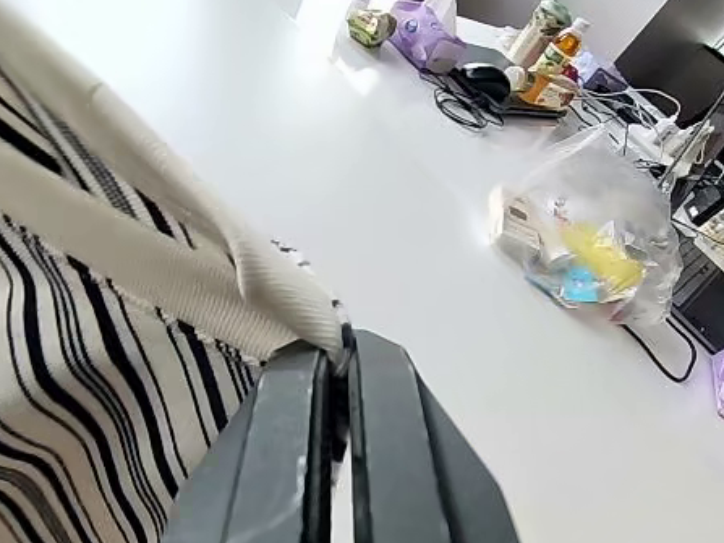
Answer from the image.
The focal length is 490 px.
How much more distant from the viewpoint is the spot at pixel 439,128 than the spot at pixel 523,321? Roughly 23.5 cm.
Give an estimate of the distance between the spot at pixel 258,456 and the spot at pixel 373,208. Roughly 46.9 cm.
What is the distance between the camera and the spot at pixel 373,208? Roughly 52.1 cm.
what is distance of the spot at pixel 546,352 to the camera Roughly 49.6 cm.
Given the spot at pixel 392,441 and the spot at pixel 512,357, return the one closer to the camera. The spot at pixel 392,441.
